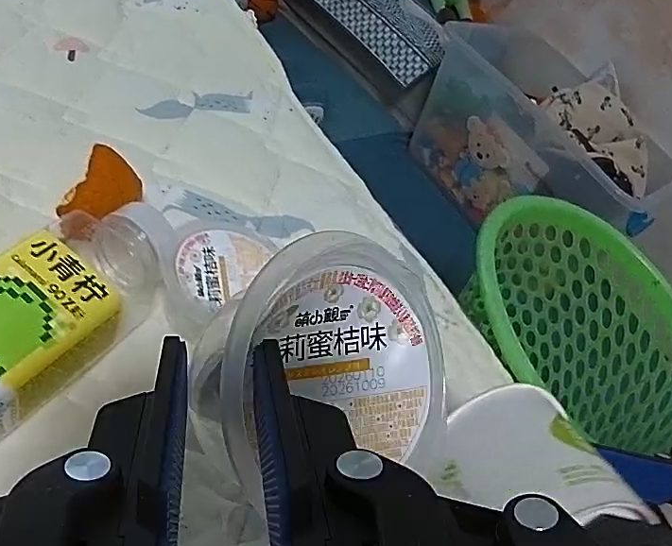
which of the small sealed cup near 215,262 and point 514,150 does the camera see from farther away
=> point 514,150
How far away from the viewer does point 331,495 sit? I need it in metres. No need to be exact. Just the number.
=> 0.08
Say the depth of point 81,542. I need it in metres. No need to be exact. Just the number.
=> 0.07
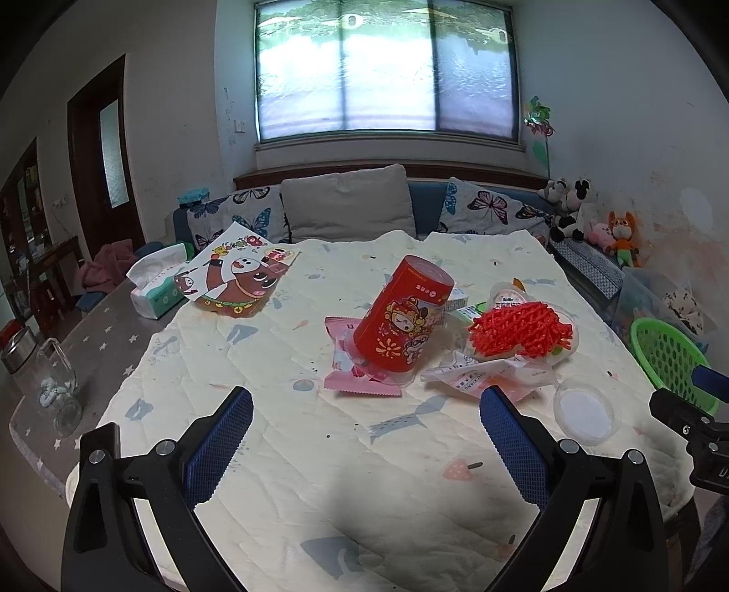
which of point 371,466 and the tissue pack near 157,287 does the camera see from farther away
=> tissue pack near 157,287
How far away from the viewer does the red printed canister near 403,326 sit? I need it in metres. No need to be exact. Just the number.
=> 0.26
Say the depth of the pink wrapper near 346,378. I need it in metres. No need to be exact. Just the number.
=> 0.28
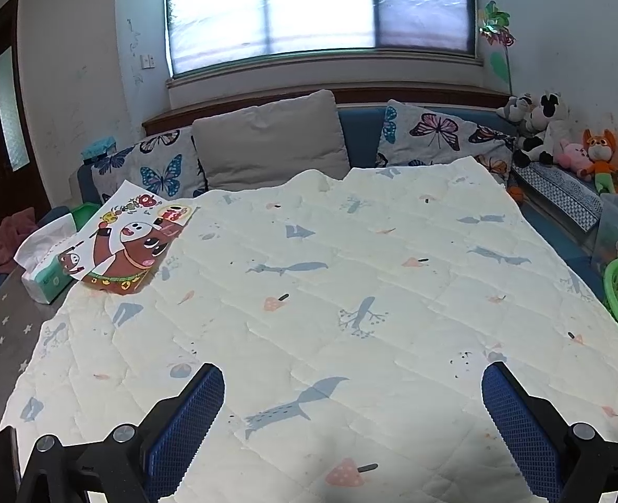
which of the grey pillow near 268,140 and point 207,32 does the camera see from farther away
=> point 207,32
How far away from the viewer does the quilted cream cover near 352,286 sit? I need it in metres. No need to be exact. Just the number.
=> 0.37
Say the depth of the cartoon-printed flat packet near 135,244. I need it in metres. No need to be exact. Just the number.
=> 0.50
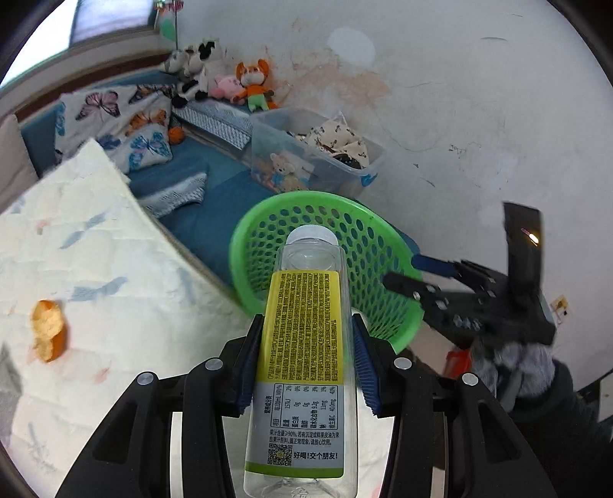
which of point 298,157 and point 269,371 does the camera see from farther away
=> point 298,157
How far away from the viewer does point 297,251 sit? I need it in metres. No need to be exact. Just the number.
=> 0.13
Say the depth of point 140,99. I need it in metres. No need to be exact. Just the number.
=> 0.66
